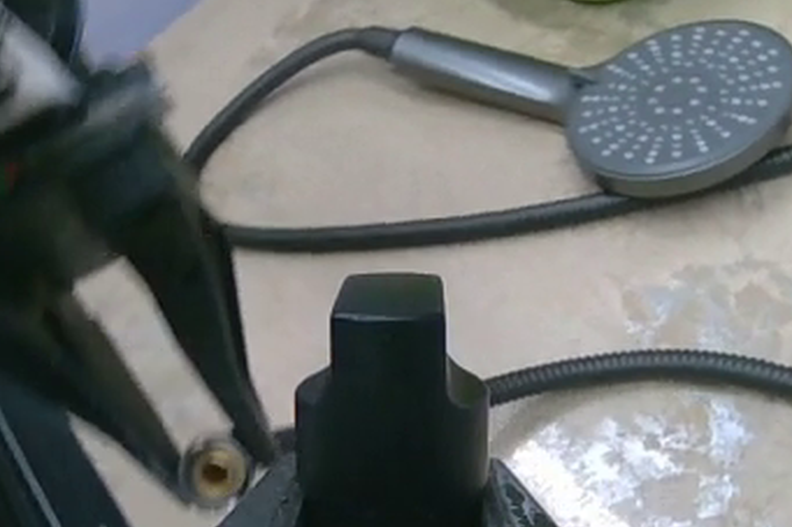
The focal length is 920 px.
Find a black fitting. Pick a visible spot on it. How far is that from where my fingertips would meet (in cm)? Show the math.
Where the fingertips would meet: at (395, 472), depth ≈ 14.9 cm
Black fitting: at (393, 423), depth ≈ 10.8 cm
Forward = object depth − fingertip depth = 10.8 − 14.9 = -4.1 cm
Right of the fingertips ≈ 0.0 cm
Down from the fingertips ≈ -1.1 cm
Total distance = √(forward² + right² + down²) = √((-4.1)² + 0.0² + (-1.1)²) = 4.2 cm
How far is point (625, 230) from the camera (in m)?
0.469
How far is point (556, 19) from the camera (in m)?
0.577
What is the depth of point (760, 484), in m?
0.377
